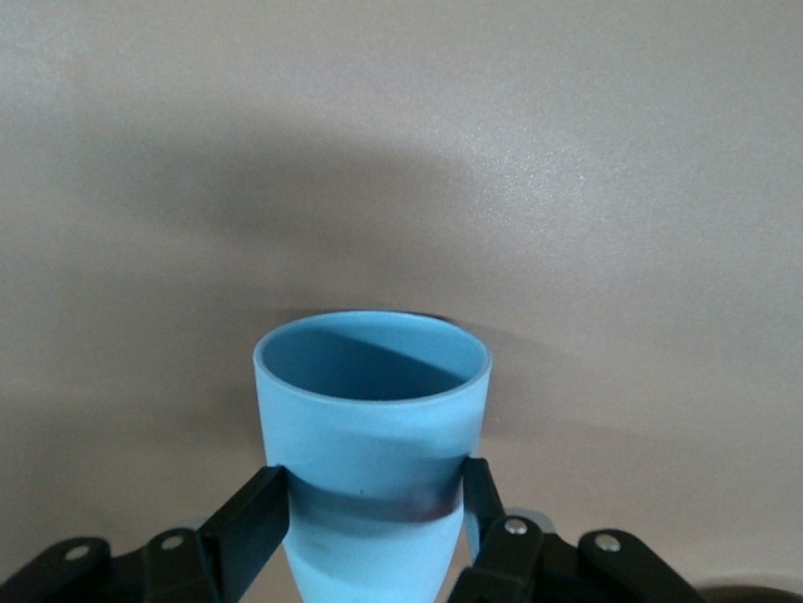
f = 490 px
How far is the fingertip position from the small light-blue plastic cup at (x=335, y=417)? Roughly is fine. 5 cm
